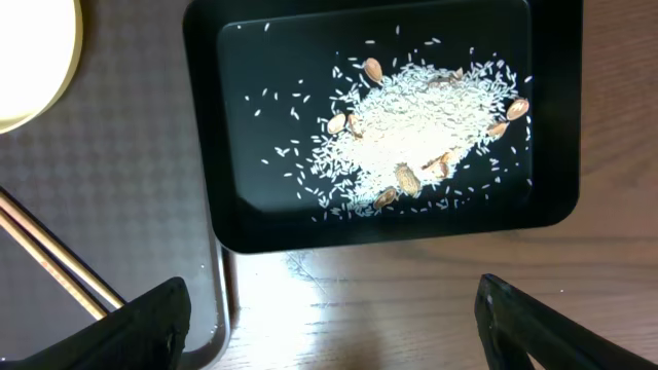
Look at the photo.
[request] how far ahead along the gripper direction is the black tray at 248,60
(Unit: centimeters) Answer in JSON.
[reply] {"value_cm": 20.9}
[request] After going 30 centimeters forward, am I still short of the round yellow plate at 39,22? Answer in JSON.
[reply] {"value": false}
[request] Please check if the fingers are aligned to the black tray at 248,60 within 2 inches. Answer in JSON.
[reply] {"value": false}
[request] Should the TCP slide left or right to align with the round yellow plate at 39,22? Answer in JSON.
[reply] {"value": "left"}
